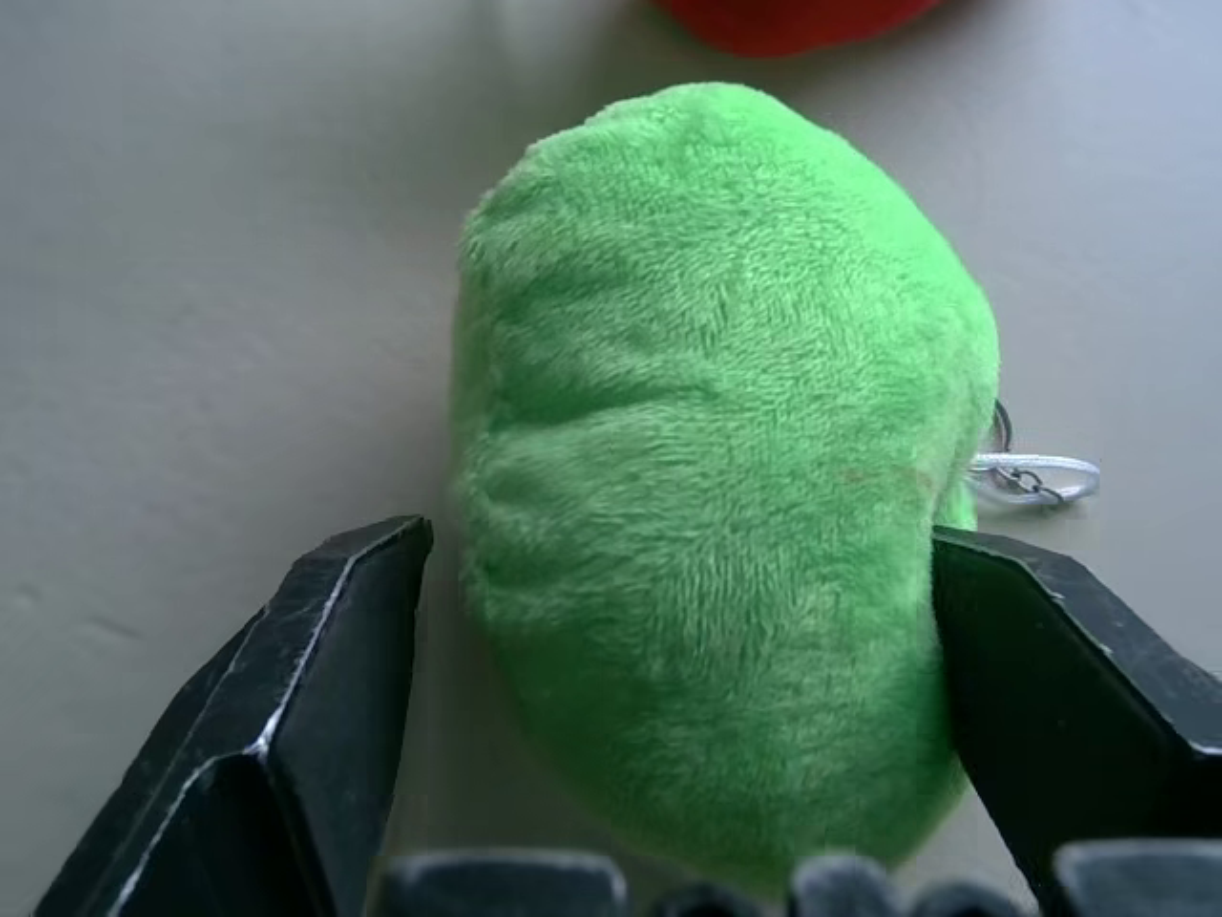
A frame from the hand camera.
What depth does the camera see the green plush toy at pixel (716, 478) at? 7.4 cm
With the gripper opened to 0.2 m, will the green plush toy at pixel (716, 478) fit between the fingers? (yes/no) Yes
